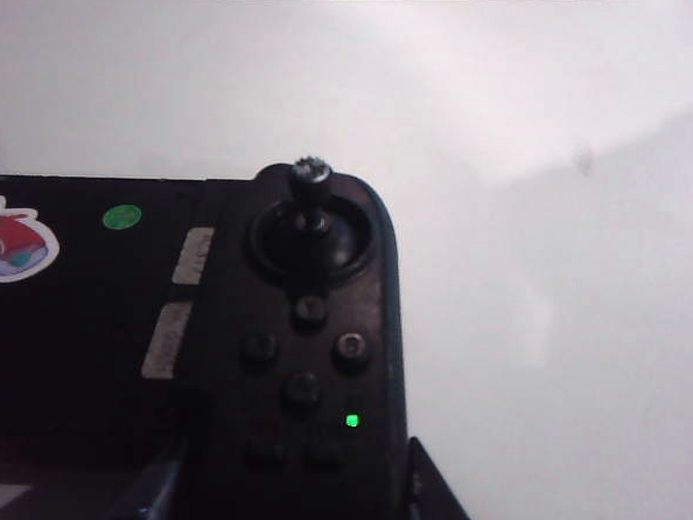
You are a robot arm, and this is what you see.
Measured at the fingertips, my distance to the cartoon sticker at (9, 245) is 9.7 centimetres.
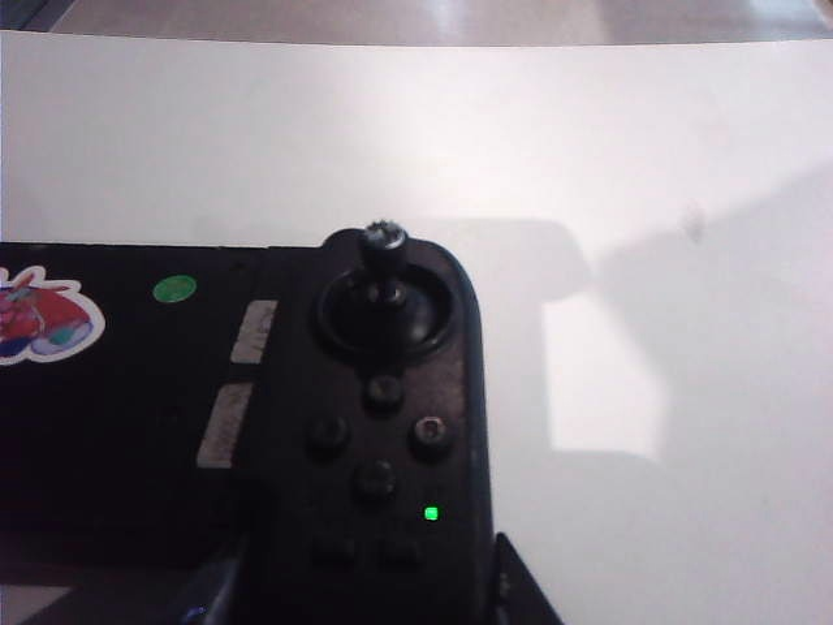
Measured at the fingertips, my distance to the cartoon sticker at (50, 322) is 9.7 centimetres.
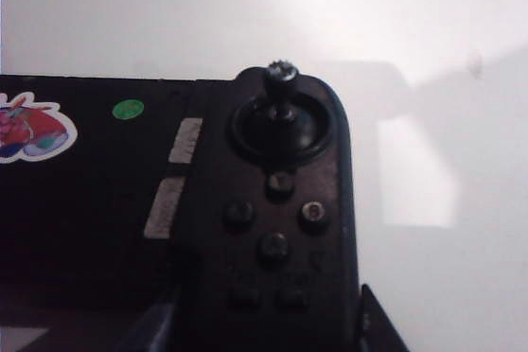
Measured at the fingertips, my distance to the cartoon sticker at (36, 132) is 9.8 centimetres.
